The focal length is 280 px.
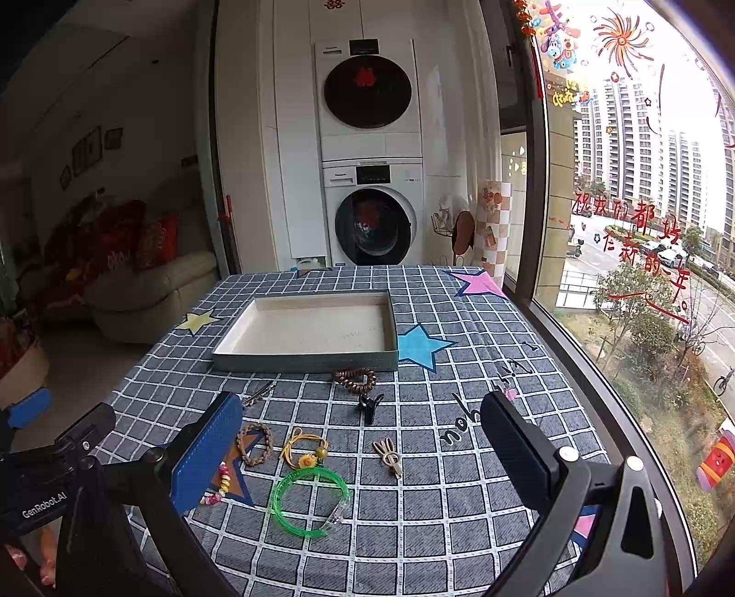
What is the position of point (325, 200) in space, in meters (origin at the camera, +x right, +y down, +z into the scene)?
(-0.211, -0.688, 1.618)

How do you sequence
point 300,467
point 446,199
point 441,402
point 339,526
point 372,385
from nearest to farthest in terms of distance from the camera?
point 339,526 → point 300,467 → point 441,402 → point 372,385 → point 446,199

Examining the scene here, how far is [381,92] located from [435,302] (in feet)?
4.605

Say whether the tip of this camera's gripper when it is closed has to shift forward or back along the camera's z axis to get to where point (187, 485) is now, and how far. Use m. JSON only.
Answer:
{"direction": "back", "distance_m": 0.070}

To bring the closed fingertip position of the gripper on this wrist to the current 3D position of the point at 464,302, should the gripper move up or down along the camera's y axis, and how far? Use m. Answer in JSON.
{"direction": "up", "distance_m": 0.059}

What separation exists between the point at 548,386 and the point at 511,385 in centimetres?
6.1

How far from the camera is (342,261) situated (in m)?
1.786

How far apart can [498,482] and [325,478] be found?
180 millimetres

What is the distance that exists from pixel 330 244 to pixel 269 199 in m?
0.524

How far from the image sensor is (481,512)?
0.204 m

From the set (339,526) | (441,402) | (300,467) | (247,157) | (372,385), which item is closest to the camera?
(339,526)

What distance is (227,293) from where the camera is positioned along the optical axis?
695 mm

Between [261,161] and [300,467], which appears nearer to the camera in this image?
[300,467]

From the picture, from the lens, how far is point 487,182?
1.081 m

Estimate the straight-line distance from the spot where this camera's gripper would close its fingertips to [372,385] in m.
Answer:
0.246

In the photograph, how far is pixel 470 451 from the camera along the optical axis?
10.57 inches

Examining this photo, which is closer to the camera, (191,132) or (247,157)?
(247,157)

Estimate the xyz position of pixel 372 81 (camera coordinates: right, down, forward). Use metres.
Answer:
(0.071, -1.323, 1.205)

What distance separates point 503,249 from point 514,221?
226 mm

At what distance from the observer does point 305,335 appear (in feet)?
1.617

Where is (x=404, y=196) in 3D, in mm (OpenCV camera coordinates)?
(264, -692, 1557)

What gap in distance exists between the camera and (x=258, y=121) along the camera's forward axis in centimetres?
111.9

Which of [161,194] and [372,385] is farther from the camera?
[161,194]

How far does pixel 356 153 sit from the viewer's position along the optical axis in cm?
145.2

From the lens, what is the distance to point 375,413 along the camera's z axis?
33.2cm

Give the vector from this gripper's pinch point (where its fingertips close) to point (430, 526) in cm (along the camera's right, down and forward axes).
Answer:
(6.4, 16.0, 7.1)

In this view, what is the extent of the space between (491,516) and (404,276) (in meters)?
0.597
